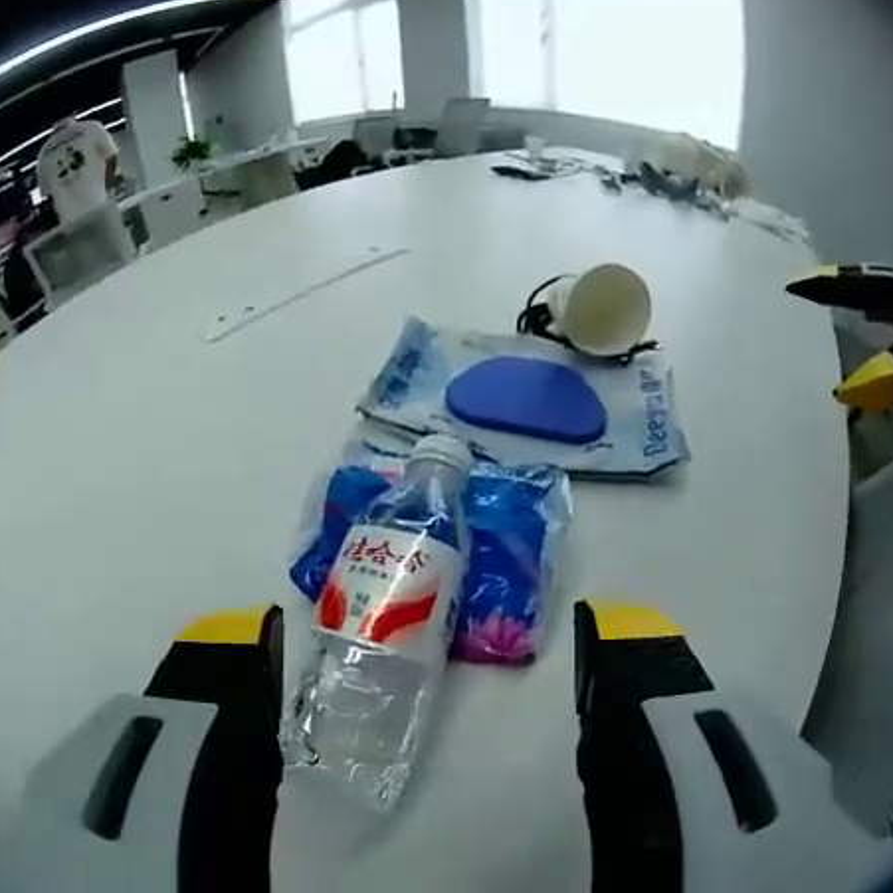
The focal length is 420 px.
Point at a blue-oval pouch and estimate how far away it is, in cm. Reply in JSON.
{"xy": [533, 402], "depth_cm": 27.6}
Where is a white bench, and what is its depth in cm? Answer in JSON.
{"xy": [117, 478], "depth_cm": 27.1}
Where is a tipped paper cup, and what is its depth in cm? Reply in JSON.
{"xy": [604, 307], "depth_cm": 27.9}
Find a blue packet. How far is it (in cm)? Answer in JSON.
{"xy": [503, 567], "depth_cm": 18.7}
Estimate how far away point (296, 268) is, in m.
0.52
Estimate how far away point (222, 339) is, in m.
0.40
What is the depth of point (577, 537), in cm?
21.5
